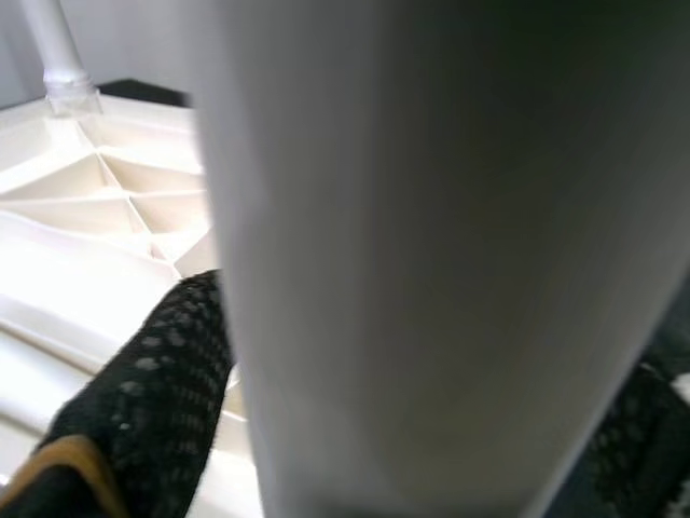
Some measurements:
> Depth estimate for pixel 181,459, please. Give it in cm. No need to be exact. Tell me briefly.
Somewhere near 6 cm.
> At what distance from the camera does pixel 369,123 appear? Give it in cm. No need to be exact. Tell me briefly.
5 cm, roughly.
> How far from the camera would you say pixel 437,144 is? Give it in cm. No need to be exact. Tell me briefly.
Approximately 4 cm.
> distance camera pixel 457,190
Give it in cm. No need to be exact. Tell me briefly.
Approximately 5 cm.
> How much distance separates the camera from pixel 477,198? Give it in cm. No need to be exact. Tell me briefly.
Pixel 477,198 sits about 5 cm away.
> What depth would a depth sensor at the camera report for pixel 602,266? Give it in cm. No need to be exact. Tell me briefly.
I'd estimate 5 cm.
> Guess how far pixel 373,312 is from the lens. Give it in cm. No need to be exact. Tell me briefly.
The depth is 5 cm.
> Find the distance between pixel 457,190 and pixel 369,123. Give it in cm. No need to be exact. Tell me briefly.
1 cm
